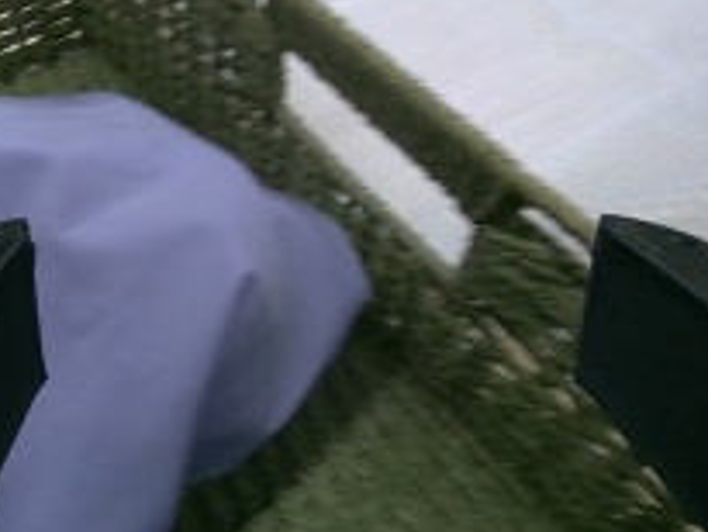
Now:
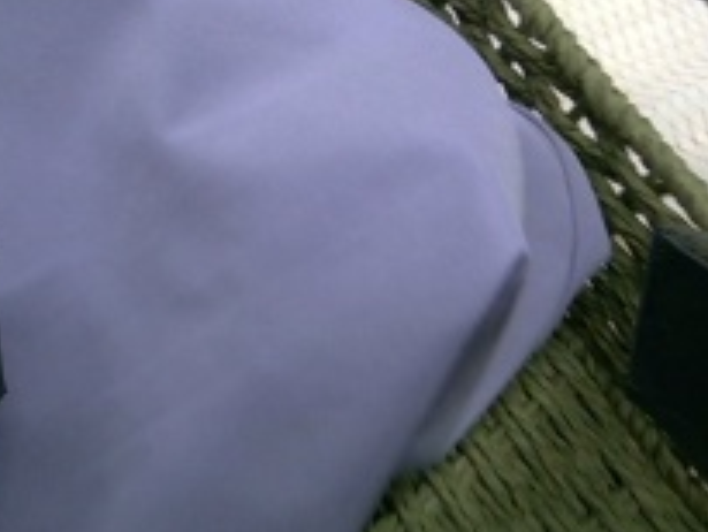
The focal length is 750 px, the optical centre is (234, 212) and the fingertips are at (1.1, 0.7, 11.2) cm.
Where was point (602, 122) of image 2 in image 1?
[362, 208]
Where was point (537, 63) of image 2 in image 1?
[322, 177]
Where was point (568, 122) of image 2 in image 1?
[345, 210]
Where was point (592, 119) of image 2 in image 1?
[357, 206]
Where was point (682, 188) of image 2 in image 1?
[409, 241]
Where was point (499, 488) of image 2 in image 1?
[351, 481]
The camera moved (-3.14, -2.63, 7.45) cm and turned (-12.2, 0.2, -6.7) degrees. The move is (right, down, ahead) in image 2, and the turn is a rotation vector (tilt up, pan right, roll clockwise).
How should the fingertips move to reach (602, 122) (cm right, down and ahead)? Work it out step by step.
Same point in image 1: (362, 208)
Lens distortion: small
With the camera's turn undone = (362, 208) rotated by (12.2, -0.2, 6.7) degrees = (371, 61)
Shift in x = 371 - 602 = -231 px
Pixels from centre = 371 - 234 = 137 px
Depth = (focal length · move right - pixels from centre · move ahead) / shift = (750 · (-3.14) - 137 · 7.45) / (-231) = (-2355 - 1020.65) / (-231) = -3375.65 / (-231) = 14.6 cm
Right of the camera = (x - centre x) · depth / focal length = (602 - 234) · 14.6 / 750 = 7.2 cm
Down from the camera = (y - centre y) · depth / focal length = (122 - 212) · 14.6 / 750 = -1.8 cm
Offset = (right, down, depth) - fingertips = (7.2, -1.8, 14.6) - (1.1, 0.7, 11.2) = (6.1, -2.5, 3.4) cm
Would the fingertips close on that exact spot? no
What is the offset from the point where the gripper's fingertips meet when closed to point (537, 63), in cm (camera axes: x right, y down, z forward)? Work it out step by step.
Same point in image 1: (322, 177)
Lens distortion: small
With the camera's turn undone = (322, 177) rotated by (12.2, -0.2, 6.7) degrees = (335, 24)
Shift in x = 335 - 537 = -202 px
Pixels from centre = 335 - 234 = 101 px
Depth = (focal length · move right - pixels from centre · move ahead) / shift = (750 · (-3.14) - 101 · 7.45) / (-202) = (-2355 - 752.45) / (-202) = -3107.45 / (-202) = 15.4 cm
Right of the camera = (x - centre x) · depth / focal length = (537 - 234) · 15.4 / 750 = 6.2 cm
Down from the camera = (y - centre y) · depth / focal length = (63 - 212) · 15.4 / 750 = -3.1 cm
Offset = (right, down, depth) - fingertips = (6.2, -3.1, 15.4) - (1.1, 0.7, 11.2) = (5.1, -3.8, 4.2) cm
Would the fingertips close on that exact spot? no
